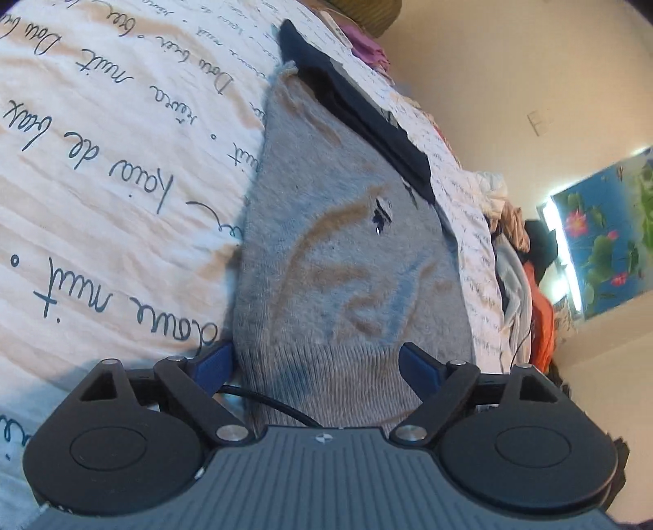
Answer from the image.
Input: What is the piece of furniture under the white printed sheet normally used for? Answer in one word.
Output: Sleeping
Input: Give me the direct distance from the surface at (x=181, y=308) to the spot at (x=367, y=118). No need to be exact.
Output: Approximately 39cm.
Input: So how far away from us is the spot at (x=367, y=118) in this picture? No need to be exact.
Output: Around 40cm.
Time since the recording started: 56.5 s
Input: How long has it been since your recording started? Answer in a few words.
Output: 56.5 seconds
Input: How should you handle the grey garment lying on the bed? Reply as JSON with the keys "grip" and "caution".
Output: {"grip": "pinch a fold of the fabric gently", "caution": "avoid pulling hard so the knit does not stretch or snag"}
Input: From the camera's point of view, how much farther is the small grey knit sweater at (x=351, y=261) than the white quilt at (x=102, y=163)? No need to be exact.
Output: By about 13cm.
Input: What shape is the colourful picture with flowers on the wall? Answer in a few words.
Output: Rectangular
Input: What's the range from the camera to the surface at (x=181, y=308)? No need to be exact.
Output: The depth is 13cm.
